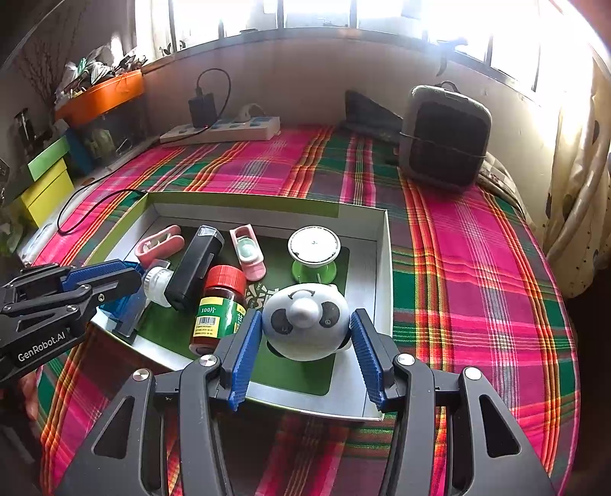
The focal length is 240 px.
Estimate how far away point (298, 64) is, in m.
0.347
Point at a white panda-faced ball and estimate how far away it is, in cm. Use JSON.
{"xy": [306, 319], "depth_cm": 10.9}
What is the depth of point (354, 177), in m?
0.282
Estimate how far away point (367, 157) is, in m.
0.328
